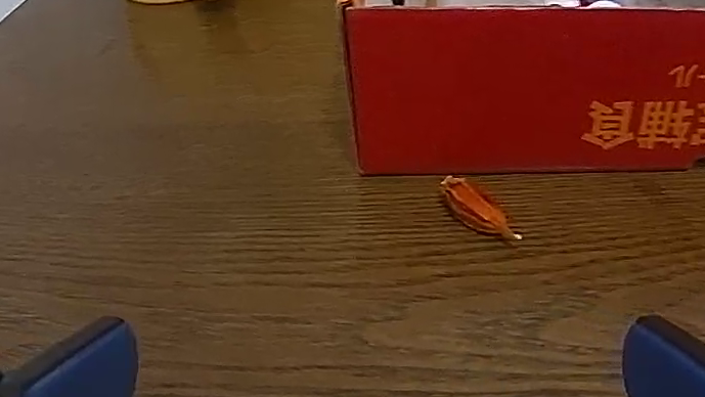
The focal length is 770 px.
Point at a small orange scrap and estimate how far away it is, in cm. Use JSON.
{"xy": [480, 210], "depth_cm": 26.1}
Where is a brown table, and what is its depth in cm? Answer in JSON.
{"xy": [234, 169], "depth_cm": 31.2}
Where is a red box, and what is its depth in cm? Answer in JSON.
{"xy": [695, 97], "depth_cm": 26.8}
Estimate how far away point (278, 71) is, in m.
0.387
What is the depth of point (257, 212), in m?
0.286
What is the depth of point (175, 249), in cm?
26.8
